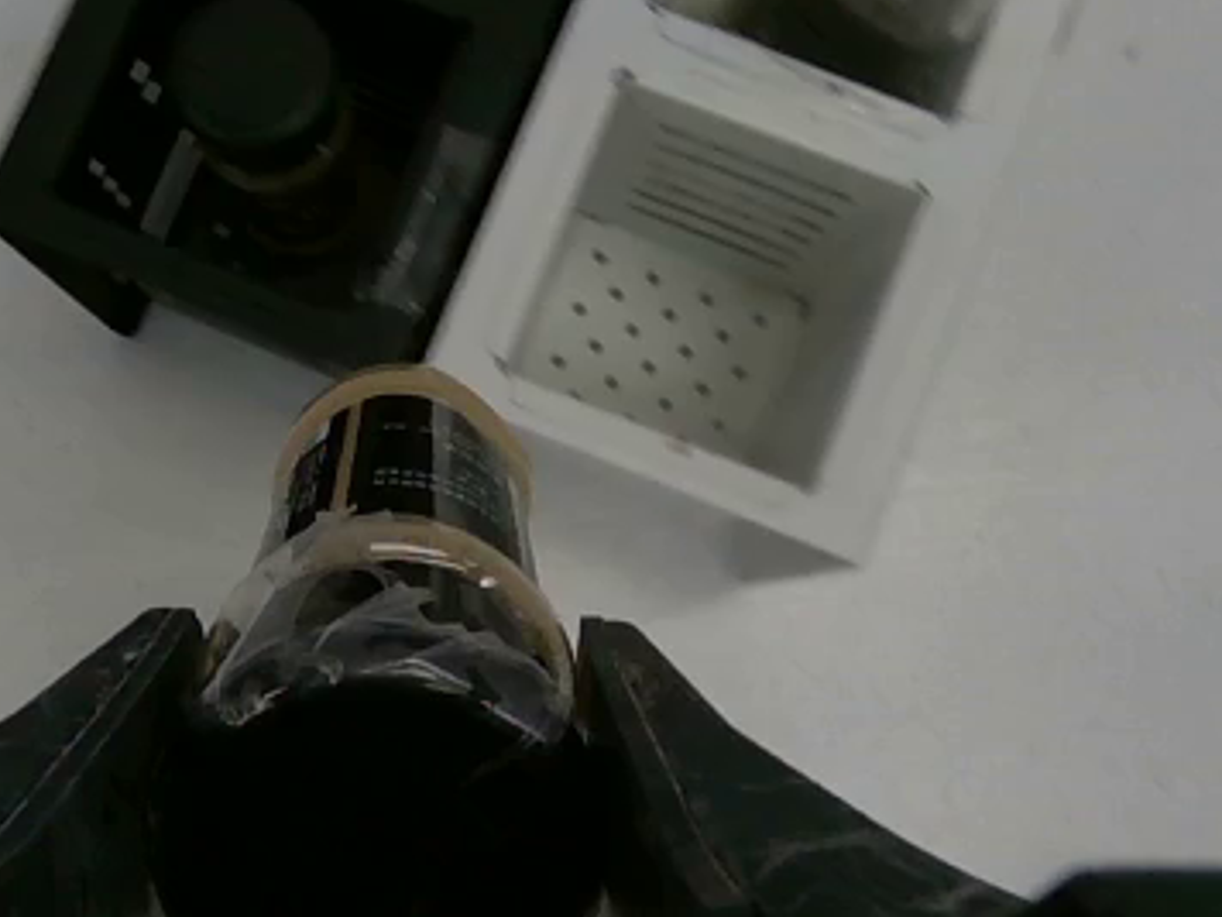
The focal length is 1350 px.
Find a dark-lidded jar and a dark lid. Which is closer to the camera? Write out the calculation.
Dark-lidded jar: at (255, 70), depth ≈ 31.2 cm
Dark lid: at (382, 774), depth ≈ 11.3 cm
Comparison: 11.3 < 31.2
Closer: dark lid
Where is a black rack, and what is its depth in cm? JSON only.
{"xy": [73, 224], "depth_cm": 31.1}
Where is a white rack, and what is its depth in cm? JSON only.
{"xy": [880, 396], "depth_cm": 30.1}
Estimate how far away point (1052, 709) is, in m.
0.417
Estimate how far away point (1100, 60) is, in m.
0.439
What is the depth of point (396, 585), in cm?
12.9
